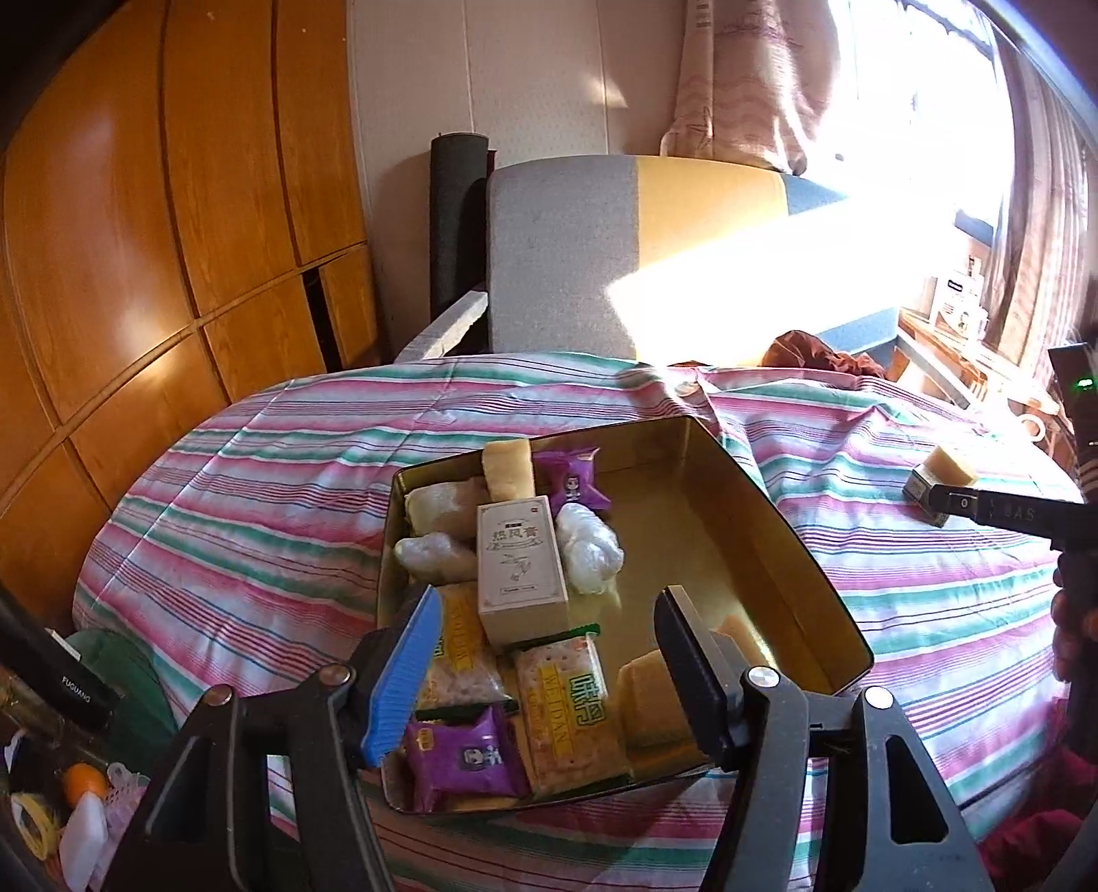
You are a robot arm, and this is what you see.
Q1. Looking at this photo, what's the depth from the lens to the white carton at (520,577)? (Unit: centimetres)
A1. Its depth is about 24.9 centimetres.

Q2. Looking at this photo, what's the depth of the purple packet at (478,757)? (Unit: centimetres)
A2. Its depth is about 18.5 centimetres.

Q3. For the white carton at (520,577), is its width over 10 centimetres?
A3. nope

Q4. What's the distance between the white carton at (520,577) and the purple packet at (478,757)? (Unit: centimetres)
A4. They're about 11.0 centimetres apart.

